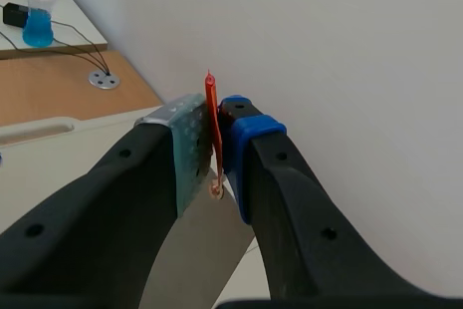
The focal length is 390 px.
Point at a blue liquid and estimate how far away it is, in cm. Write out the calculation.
Location: (38, 31)
Edges: (37, 46), (40, 9)
Apparent span = sqrt((40 - 37)^2 + (46 - 9)^2) = 37 px
Physical span: about 9.1 cm
Depth = focal length * physical span / apparent span = 390 * 9.1 / 37 = 95.9 cm
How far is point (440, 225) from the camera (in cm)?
55.5
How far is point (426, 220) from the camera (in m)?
0.568
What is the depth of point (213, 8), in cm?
79.9
